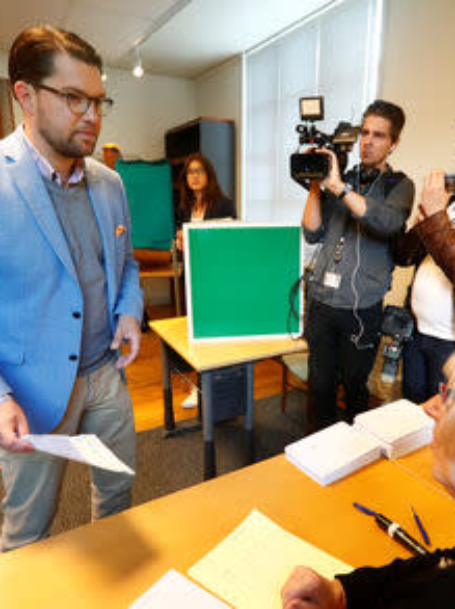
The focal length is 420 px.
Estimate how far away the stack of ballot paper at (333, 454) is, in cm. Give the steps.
Opposite edges: (299, 470), (369, 435)
True size: about 20.3 cm
Size in the image = sqrt((369 - 299)^2 + (470 - 435)^2) = 78 px
Distance = focal length * true size / size in the image = 420 * 20.3 / 78 = 109.3 cm
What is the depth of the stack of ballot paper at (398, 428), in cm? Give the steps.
Opposite edges: (353, 423), (434, 425)
True size: about 22.8 cm
Size in the image = sqrt((434 - 353)^2 + (425 - 423)^2) = 81 px
Distance = focal length * true size / size in the image = 420 * 22.8 / 81 = 118.2 cm
